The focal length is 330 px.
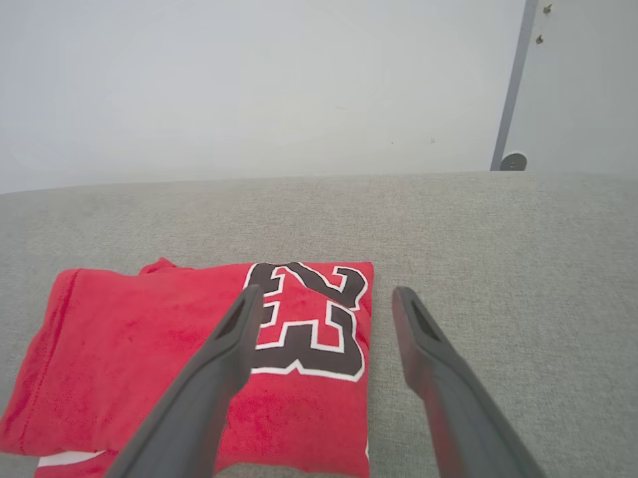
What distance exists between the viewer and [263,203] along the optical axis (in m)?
0.373

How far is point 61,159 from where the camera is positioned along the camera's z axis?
714 millimetres

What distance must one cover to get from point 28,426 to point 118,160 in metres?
0.627

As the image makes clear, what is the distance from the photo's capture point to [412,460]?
17.0 centimetres

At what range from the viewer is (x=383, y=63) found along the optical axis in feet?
1.606

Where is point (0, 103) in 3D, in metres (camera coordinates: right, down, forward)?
(-0.640, -0.274, 0.637)

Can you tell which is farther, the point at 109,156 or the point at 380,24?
the point at 109,156

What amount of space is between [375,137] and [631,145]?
413mm

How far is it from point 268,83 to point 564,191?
0.444 meters

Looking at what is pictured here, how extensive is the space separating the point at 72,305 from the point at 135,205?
0.710 feet

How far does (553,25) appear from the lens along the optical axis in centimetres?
42.2

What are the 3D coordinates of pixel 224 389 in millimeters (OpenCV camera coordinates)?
(-22, 35, 75)

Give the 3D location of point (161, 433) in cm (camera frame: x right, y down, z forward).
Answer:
(-2.9, 3.6, 6.0)

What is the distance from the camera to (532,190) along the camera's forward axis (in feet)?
1.100

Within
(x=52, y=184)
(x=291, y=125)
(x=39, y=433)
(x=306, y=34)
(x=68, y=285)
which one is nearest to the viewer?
(x=39, y=433)

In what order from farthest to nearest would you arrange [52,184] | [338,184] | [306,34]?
1. [52,184]
2. [306,34]
3. [338,184]

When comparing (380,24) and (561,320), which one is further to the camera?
(380,24)

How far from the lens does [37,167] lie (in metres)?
0.741

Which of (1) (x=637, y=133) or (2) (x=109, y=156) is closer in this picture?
(1) (x=637, y=133)

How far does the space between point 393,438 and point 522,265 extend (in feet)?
0.547

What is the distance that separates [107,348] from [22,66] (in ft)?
2.219

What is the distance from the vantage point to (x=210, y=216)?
1.177ft

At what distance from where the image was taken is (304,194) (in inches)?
15.01
